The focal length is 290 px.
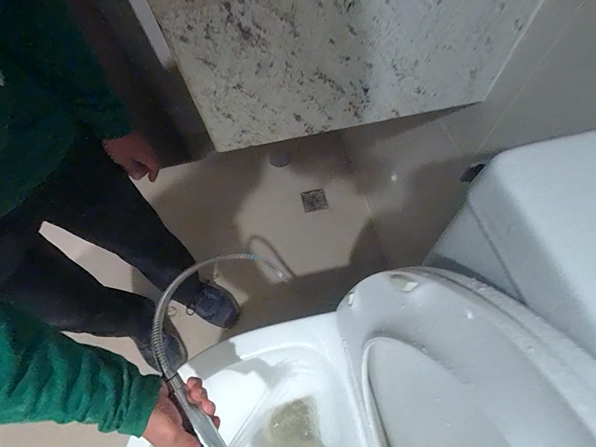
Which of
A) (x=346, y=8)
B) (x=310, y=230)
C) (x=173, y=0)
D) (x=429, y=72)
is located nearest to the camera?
(x=173, y=0)

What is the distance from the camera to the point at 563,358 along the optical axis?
147mm

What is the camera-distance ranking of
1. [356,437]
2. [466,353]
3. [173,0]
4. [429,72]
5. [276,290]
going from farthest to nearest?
1. [276,290]
2. [356,437]
3. [429,72]
4. [173,0]
5. [466,353]

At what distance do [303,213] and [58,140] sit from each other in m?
0.877

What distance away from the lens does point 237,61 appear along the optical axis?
0.309m

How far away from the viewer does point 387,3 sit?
0.956 ft

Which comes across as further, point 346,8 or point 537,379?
point 346,8

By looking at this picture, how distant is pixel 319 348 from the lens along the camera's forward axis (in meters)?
0.546

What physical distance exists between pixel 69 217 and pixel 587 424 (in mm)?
715

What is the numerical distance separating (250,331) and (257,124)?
1.256 feet

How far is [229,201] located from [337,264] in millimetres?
512

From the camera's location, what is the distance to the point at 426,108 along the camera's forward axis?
0.420 meters

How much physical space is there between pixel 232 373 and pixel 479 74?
2.216ft

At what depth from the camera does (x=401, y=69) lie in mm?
357

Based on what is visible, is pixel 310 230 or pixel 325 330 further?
pixel 310 230

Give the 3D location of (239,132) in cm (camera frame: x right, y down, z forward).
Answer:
(-8.0, -12.4, 39.2)

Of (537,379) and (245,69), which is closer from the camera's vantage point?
(537,379)

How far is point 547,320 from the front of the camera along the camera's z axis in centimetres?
16.5

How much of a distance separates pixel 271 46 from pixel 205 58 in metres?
0.070

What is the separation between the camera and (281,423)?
0.642 meters

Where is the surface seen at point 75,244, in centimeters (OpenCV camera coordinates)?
(-44.7, 4.2, 57.8)

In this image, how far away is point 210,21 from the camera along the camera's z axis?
0.272 m

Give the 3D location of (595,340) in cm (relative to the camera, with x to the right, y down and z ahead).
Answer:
(15.4, 6.0, 14.9)
